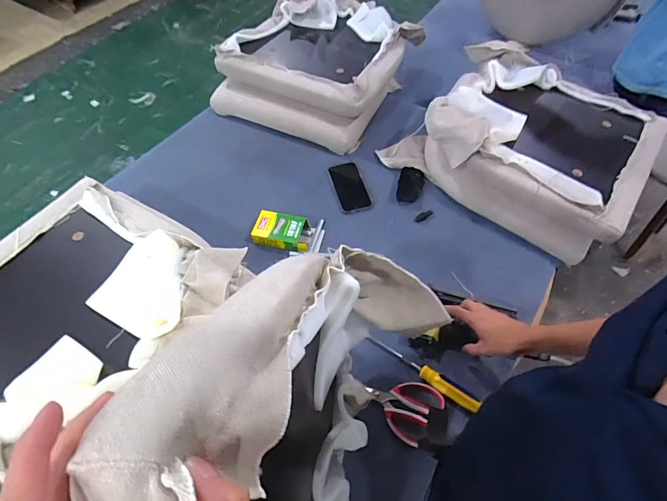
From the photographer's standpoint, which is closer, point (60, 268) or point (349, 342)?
point (349, 342)

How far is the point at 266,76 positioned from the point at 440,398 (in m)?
0.892

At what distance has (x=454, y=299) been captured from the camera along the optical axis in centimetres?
77.1

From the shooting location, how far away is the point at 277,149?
105.8 centimetres

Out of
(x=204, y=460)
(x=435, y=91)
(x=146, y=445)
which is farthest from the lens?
(x=435, y=91)

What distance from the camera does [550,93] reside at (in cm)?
94.4

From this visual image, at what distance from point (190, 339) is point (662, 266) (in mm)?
2057

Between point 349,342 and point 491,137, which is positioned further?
point 491,137

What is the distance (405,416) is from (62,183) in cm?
234.5

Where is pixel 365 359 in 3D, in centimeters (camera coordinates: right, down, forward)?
(6.0, 20.5, 72.5)

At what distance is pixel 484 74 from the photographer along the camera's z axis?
3.089 ft

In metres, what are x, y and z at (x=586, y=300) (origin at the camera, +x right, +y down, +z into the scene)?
(1.047, 0.205, 1.591)

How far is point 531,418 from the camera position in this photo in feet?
1.090

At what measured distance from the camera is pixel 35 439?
168 mm

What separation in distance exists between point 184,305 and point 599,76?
55.31 inches

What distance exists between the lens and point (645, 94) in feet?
3.569

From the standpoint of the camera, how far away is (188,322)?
62.1cm

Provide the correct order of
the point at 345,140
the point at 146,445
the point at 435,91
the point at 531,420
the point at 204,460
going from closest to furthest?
1. the point at 146,445
2. the point at 204,460
3. the point at 531,420
4. the point at 345,140
5. the point at 435,91

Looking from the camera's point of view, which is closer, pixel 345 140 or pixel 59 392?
pixel 59 392

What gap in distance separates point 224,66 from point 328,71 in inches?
11.72

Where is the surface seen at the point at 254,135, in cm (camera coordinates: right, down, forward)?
(-22.4, -32.7, 109.3)

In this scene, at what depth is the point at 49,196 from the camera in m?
2.056

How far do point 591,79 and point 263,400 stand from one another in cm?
148.2
